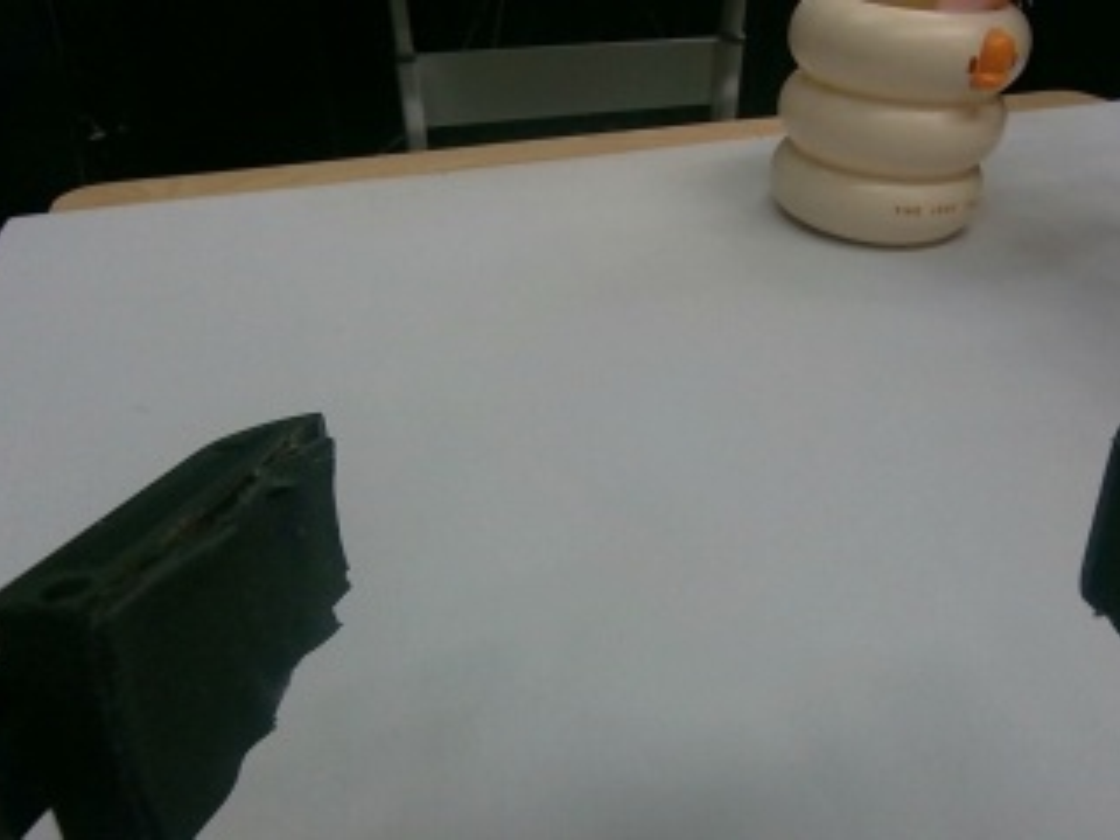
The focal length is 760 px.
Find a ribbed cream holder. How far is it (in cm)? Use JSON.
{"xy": [890, 96], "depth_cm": 31.5}
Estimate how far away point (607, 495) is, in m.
0.218
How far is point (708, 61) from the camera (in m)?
1.835
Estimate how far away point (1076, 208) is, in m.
0.407
